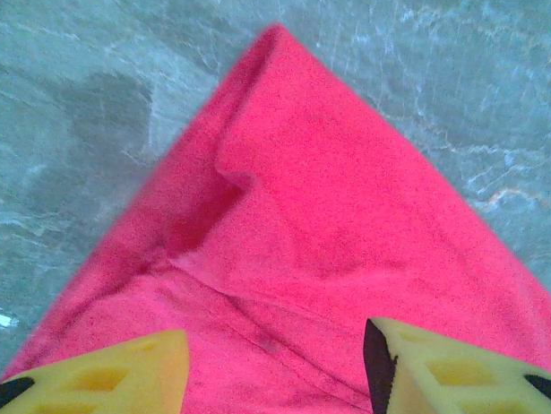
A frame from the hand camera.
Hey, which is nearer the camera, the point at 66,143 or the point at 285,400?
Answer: Going with the point at 66,143.
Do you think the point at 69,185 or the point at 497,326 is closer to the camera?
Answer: It looks like the point at 69,185 is nearer.
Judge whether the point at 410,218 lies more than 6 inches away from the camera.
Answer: Yes.
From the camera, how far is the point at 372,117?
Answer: Around 7.3 inches.
